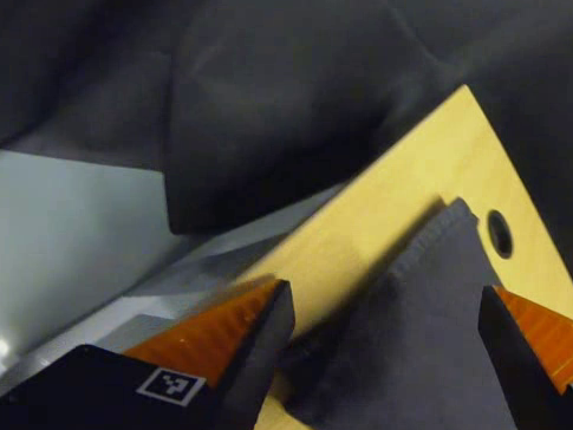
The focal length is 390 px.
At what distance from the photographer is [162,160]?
76.0cm

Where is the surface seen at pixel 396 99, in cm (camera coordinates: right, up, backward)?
(17.2, 20.7, -55.5)

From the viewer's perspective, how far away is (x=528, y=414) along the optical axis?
0.262 ft

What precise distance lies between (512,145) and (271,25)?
0.42 meters

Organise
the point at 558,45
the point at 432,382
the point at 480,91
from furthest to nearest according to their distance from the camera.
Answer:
the point at 480,91, the point at 558,45, the point at 432,382

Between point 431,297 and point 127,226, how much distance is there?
2.518 feet

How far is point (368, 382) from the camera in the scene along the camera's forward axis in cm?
17.1

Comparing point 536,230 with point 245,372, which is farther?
point 536,230

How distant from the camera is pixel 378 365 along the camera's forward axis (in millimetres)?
179

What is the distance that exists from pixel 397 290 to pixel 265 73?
45.0cm

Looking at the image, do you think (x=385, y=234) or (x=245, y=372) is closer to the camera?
(x=245, y=372)

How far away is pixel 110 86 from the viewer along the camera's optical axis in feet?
1.86

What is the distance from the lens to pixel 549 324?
104mm

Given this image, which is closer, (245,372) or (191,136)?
(245,372)

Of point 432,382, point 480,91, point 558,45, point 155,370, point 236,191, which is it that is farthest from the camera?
point 236,191

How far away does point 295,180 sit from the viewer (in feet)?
2.41

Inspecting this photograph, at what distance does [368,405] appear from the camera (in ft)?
0.54

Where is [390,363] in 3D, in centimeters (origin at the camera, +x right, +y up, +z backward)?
(4.9, -9.2, -18.3)

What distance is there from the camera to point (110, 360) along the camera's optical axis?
98mm

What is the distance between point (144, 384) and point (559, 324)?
13.1 centimetres

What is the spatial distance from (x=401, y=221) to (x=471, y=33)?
38.5 centimetres

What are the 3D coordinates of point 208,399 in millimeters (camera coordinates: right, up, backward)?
(-23, -55, -86)

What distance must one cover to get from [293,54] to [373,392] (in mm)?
500
